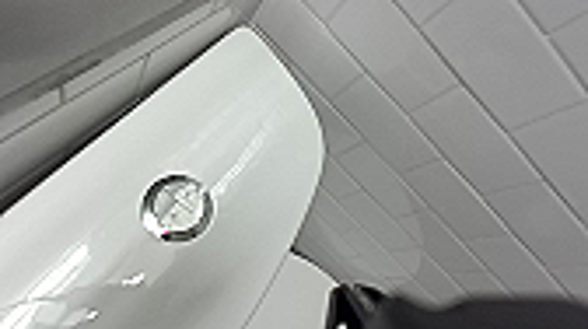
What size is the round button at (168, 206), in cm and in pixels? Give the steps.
Actual size ≈ 5.7 cm
Opposite edges: (141, 206), (211, 206)
Size in pixels = 211 - 141 = 70 px
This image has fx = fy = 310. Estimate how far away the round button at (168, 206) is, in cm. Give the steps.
Distance = focal length · actual size / size in pixels = 310 · 5.7 / 70 = 25.2 cm
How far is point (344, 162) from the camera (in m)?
0.515
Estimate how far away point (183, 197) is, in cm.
27.3
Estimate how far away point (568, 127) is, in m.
0.314
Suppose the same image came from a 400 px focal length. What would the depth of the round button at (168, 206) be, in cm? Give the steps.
Distance = focal length · actual size / size in pixels = 400 · 5.7 / 70 = 32.6 cm
